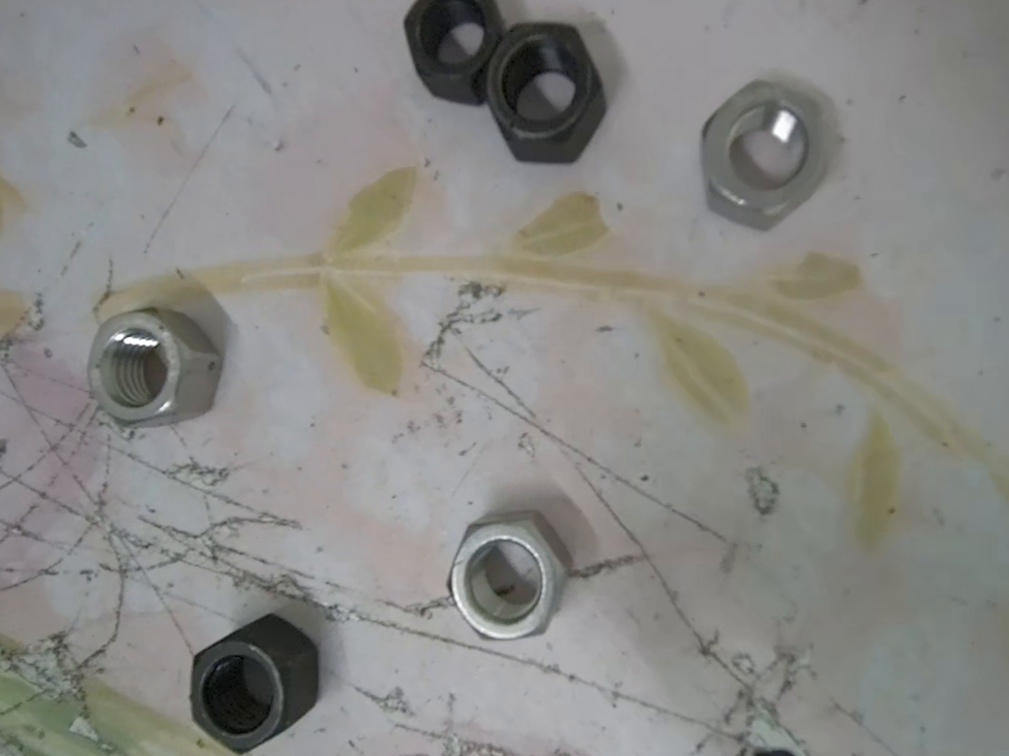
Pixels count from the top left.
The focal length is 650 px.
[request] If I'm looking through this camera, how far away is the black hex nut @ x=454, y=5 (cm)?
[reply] 14.6
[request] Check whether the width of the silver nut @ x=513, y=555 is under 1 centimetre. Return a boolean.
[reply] false
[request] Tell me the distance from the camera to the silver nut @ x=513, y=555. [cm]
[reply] 14.9
